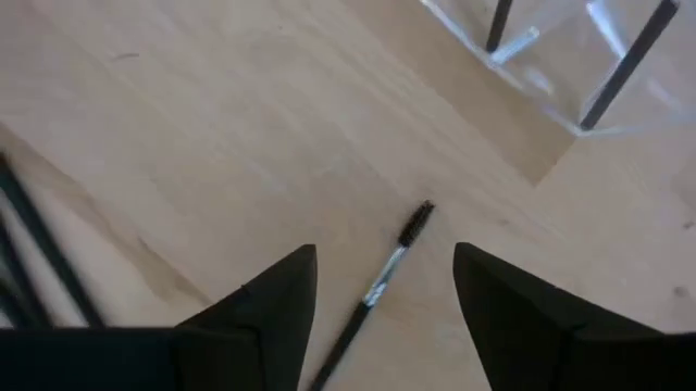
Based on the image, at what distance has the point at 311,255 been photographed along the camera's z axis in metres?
0.10

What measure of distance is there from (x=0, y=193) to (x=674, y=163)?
30.7cm

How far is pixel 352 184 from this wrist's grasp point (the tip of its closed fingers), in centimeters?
5.6

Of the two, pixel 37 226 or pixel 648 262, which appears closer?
pixel 37 226

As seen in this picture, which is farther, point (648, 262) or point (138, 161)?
point (648, 262)

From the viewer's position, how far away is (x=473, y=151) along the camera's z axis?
0.16 m

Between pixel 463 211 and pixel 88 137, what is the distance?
0.17 metres

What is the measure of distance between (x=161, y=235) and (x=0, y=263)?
0.211 ft

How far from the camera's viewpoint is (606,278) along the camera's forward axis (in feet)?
0.56

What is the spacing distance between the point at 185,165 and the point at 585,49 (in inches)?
7.61

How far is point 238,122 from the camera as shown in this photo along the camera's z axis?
15.4cm

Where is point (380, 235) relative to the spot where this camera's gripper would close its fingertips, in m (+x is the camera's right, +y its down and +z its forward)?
(0.003, -0.001, 0.052)

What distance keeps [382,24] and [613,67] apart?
0.12 metres

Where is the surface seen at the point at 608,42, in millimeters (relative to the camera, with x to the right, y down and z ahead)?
(125, -75, 168)

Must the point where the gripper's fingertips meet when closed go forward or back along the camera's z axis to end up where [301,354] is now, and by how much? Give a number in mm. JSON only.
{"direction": "back", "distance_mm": 24}

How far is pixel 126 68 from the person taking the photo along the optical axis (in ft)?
0.49

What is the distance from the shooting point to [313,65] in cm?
15.6

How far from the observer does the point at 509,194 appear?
6.54 inches

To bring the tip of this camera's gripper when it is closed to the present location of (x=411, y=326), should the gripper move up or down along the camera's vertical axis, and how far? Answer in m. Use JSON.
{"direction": "down", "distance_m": 0.041}

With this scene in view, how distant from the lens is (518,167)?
16.6cm

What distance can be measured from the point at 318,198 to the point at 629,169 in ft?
0.50

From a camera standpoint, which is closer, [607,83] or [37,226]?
[37,226]

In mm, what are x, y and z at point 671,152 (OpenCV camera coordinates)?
(159, -22, 173)

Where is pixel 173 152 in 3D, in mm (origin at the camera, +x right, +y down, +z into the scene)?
(-76, -19, 152)

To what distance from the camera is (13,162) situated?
14.6cm
